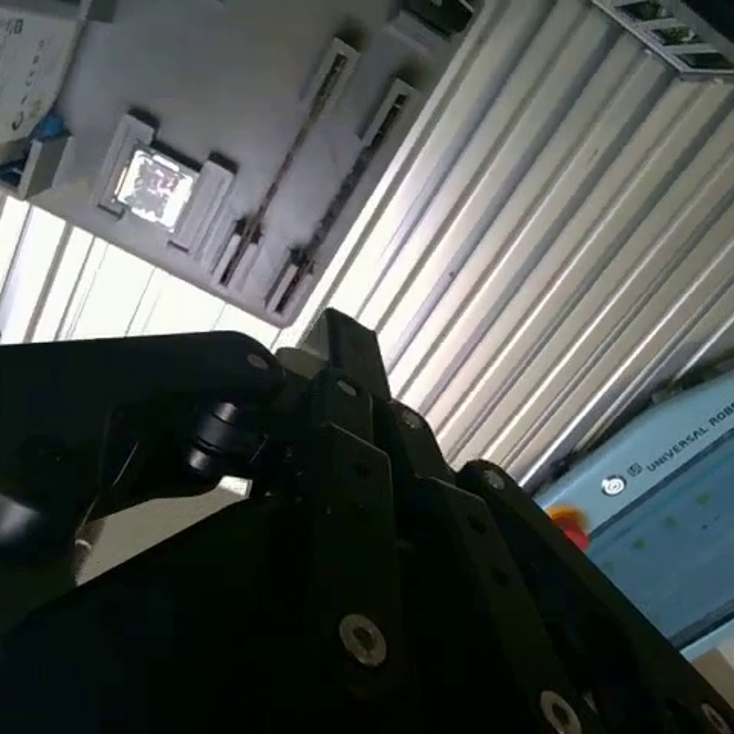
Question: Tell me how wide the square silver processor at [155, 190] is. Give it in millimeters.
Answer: 36

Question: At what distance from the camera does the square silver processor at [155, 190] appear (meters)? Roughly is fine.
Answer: 0.33

